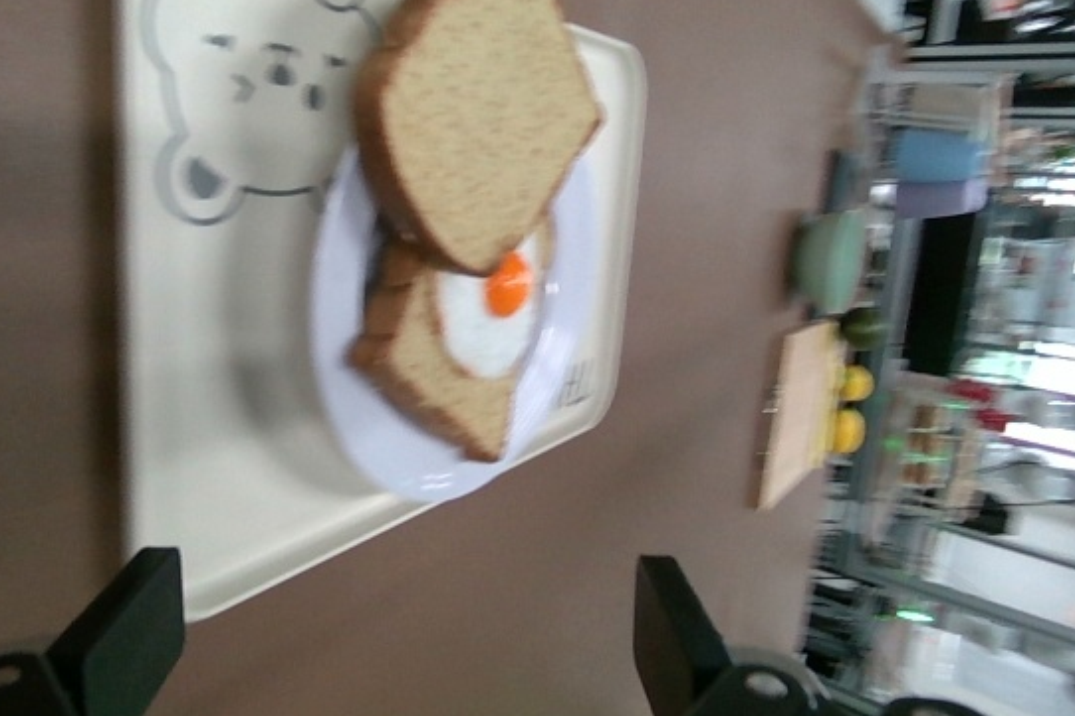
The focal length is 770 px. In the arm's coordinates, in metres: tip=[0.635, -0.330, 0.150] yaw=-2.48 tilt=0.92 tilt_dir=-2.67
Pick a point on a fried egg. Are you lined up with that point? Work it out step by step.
Fried egg: at (486, 324)
Where the gripper would land, going straight down: (61, 426)
Gap right in the image ≈ 0.181 m
Gap up in the image ≈ 0.003 m
Image right, in the arm's axes = (cos(yaw), sin(yaw)) = (cos(-2.48), sin(-2.48)) = (-0.789, -0.614)
Image up, in the arm's axes = (-sin(yaw), cos(yaw)) = (0.614, -0.789)
Move = gap right × image right + gap up × image up = 0.181 × (-0.789, -0.614) + 0.003 × (0.614, -0.789) = (-0.141, -0.114) m
Goal = tip + move = (0.635, -0.330) + (-0.141, -0.114) = (0.494, -0.444) m
Distance to move = √((-0.141)² + (-0.114)²) = 0.181 m
Lined up (within 0.02 m)? 0.181 ≥ 0.02, so no
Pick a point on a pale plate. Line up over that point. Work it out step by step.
Pale plate: at (413, 463)
Where the gripper would land, going straight down: (61, 426)
Gap right in the image ≈ 0.144 m
Gap up in the image ≈ -0.060 m
Image right, in the arm's axes = (cos(yaw), sin(yaw)) = (cos(-2.48), sin(-2.48)) = (-0.789, -0.614)
Image up, in the arm's axes = (-sin(yaw), cos(yaw)) = (0.614, -0.789)
Move = gap right × image right + gap up × image up = 0.144 × (-0.789, -0.614) + (-0.060) × (0.614, -0.789) = (-0.150, -0.041) m
Goal = tip + move = (0.635, -0.330) + (-0.150, -0.041) = (0.485, -0.371) m
Distance to move = √((-0.150)² + (-0.041)²) = 0.156 m
Lined up already (within 0.02 m)? 0.156 ≥ 0.02, so no
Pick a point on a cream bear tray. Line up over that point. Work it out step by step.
Cream bear tray: at (217, 413)
Where the gripper would land, going straight down: (61, 426)
Gap right in the image ≈ 0.060 m
Gap up in the image ≈ -0.014 m
Image right, in the arm's axes = (cos(yaw), sin(yaw)) = (cos(-2.48), sin(-2.48)) = (-0.789, -0.614)
Image up, in the arm's axes = (-sin(yaw), cos(yaw)) = (0.614, -0.789)
Move = gap right × image right + gap up × image up = 0.060 × (-0.789, -0.614) + (-0.014) × (0.614, -0.789) = (-0.056, -0.026) m
Goal = tip + move = (0.635, -0.330) + (-0.056, -0.026) = (0.579, -0.356) m
Distance to move = √((-0.056)² + (-0.026)²) = 0.062 m
Lined up already (within 0.02 m)? 0.062 ≥ 0.02, so no
